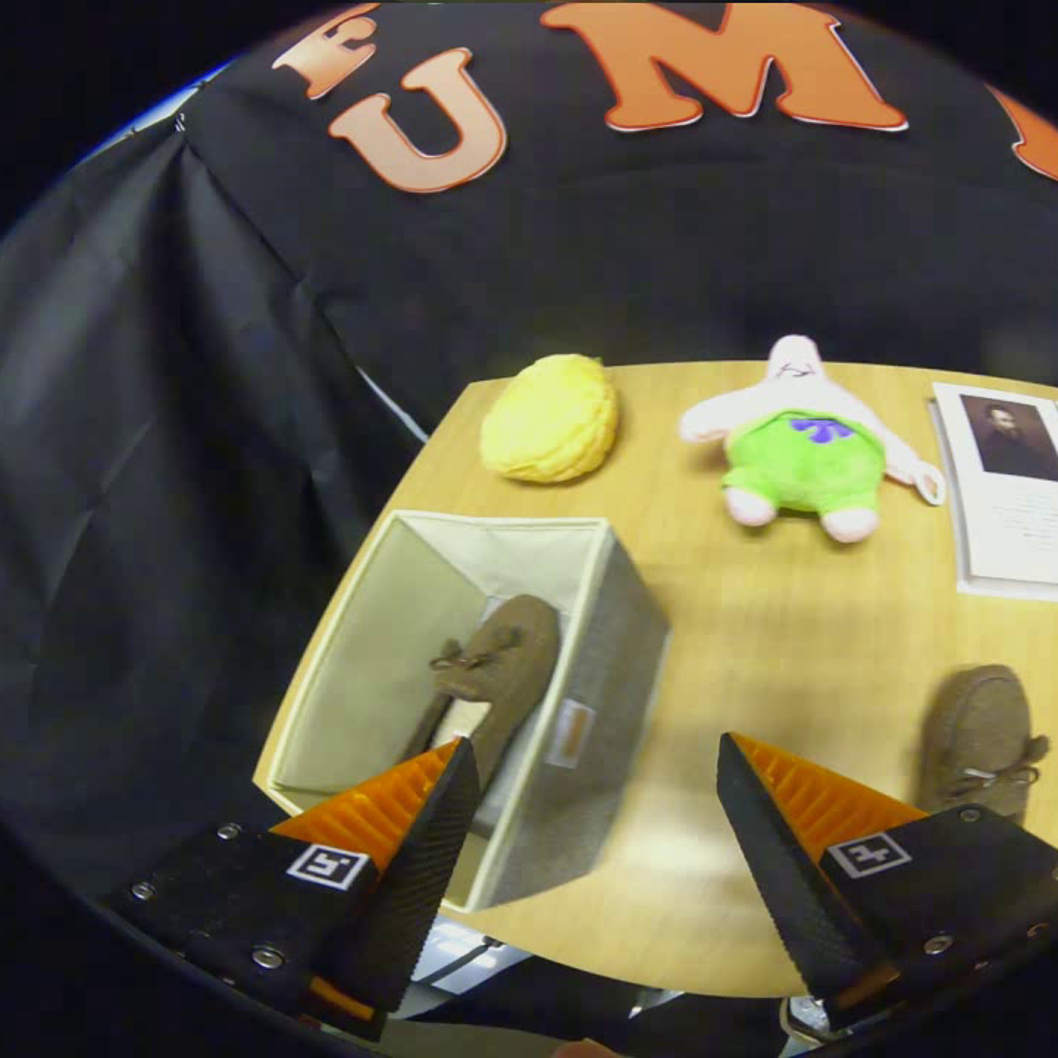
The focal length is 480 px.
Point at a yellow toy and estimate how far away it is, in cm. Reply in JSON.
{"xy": [551, 423], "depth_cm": 47.6}
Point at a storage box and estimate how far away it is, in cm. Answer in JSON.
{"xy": [445, 563], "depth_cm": 40.8}
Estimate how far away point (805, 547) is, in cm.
40.6
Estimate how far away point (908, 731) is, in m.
0.283
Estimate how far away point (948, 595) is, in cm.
32.7
